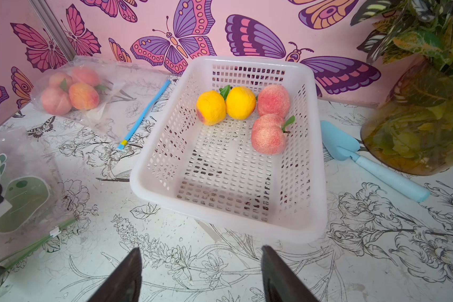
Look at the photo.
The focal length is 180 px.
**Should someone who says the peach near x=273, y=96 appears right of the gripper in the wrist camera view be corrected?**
no

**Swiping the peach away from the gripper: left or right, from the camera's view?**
right

